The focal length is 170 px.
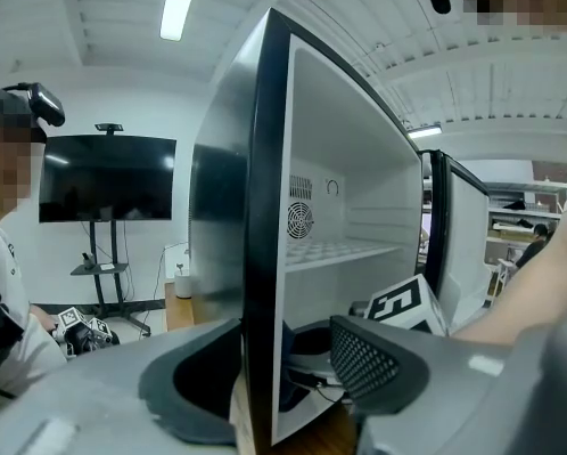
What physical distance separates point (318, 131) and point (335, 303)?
0.457 meters

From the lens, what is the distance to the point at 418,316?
9.0 cm

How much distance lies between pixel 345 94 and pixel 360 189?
1.016ft

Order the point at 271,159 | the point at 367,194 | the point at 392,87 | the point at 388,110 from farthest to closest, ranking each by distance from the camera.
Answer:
the point at 392,87, the point at 367,194, the point at 388,110, the point at 271,159

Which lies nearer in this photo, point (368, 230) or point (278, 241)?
point (278, 241)

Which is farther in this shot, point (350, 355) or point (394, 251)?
point (394, 251)

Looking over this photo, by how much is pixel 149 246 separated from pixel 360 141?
1963 mm

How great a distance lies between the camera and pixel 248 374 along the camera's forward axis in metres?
0.091

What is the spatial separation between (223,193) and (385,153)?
330mm

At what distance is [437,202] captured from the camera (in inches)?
11.55

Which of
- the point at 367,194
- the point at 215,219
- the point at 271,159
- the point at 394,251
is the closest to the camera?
the point at 271,159

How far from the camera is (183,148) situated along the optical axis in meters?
1.672

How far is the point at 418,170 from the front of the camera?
0.316 m

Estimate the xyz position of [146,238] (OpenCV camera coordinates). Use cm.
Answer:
(-138.8, 10.9, 147.1)

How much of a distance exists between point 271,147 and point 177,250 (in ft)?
5.123

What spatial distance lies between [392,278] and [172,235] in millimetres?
1907

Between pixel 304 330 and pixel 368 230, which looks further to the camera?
pixel 368 230

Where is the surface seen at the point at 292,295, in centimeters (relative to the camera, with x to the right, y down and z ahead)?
(2.0, 16.4, 39.4)

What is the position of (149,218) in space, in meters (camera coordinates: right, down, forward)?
(-1.110, -0.081, 1.220)

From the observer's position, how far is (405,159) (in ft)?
1.001

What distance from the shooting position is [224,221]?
0.112 meters

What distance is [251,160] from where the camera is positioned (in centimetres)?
10.4

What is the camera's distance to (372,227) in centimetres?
40.8
